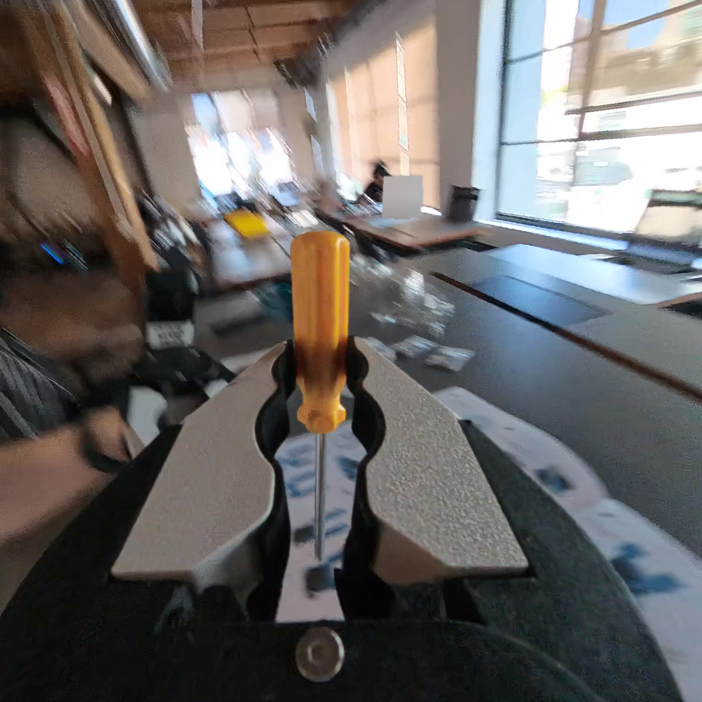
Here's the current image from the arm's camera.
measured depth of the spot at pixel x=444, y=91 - 509.6 cm.
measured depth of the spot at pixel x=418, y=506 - 7.3 cm.
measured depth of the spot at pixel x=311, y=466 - 40.3 cm.
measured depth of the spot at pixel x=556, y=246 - 420.7 cm.
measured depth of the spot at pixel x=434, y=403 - 10.1 cm.
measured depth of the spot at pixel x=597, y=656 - 5.3 cm.
